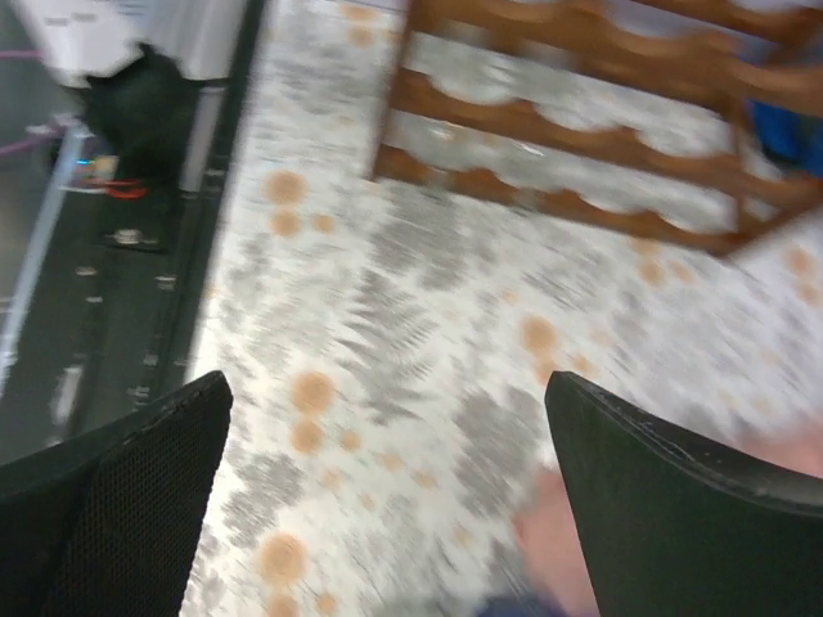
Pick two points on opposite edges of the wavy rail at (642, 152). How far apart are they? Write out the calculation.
True size ≈ 39.0 cm
Opposite edges: (399, 88), (805, 195)
Size in pixels = √((805 − 399)² + (195 − 88)²) = 420 px
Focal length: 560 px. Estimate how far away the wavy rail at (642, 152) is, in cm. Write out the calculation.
Depth = focal length × true size ÷ size in pixels = 560 × 39.0 ÷ 420 = 52.0 cm
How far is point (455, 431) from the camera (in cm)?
53.8
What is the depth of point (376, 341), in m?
0.551
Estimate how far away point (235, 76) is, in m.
0.613
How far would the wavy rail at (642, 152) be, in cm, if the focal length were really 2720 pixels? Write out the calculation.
Depth = focal length × true size ÷ size in pixels = 2720 × 39.0 ÷ 420 = 252.6 cm
